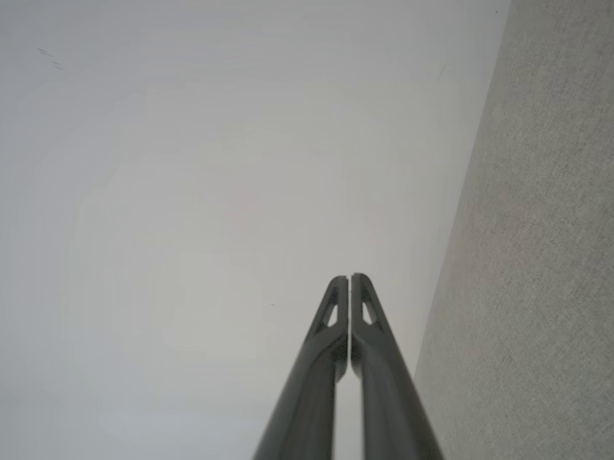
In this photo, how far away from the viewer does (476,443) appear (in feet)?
0.97

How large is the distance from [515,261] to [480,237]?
7.5cm

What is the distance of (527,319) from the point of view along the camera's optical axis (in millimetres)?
212

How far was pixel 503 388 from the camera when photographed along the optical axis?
0.24m

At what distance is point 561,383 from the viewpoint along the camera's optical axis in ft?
0.57

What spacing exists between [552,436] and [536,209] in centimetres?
15.2

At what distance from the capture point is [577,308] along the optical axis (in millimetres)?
163

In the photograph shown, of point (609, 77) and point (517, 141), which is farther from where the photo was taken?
point (517, 141)

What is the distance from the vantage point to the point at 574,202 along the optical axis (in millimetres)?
168

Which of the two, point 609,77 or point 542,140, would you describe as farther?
point 542,140

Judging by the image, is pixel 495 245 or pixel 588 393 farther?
pixel 495 245

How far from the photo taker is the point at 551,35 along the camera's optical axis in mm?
197

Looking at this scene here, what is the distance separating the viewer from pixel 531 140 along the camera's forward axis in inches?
8.53

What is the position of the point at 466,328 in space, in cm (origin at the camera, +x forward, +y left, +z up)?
(32.8, -17.7, -10.9)

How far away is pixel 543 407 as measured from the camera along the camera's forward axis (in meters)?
0.19

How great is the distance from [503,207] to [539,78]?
0.341ft

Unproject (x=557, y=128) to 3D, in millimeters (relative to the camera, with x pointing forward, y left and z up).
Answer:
(186, -165, 67)

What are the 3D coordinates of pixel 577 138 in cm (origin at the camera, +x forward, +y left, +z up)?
(16.6, -16.1, 5.5)

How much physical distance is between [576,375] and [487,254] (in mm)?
136

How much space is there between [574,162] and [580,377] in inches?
5.02

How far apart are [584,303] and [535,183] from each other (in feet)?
0.30
